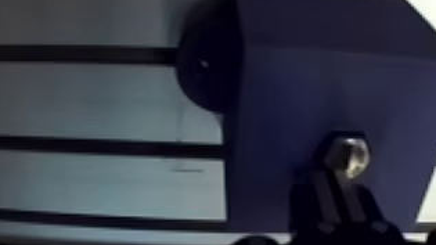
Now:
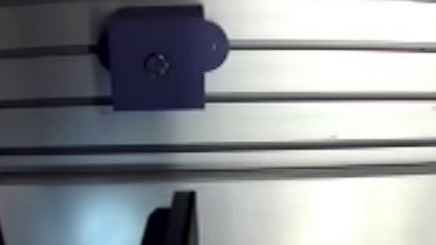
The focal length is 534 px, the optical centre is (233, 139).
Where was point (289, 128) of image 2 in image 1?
out of view
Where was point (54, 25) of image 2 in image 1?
[88, 4]
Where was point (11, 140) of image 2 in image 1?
[1, 198]
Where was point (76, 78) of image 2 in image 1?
[131, 106]
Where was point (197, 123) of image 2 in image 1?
hidden
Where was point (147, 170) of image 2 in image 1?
out of view
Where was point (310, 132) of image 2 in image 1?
out of view
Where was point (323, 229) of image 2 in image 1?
out of view
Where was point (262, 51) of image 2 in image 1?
out of view
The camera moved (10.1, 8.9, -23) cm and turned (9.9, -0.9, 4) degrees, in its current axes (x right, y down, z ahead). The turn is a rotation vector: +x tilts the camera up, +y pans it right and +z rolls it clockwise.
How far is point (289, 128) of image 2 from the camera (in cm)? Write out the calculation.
In image 1: out of view, so can't triangulate
Depth ~ 51.2 cm
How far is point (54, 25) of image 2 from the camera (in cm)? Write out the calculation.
In image 1: (88, 4)
Lens distortion: too large to triangulate
Depth ~ 46.1 cm
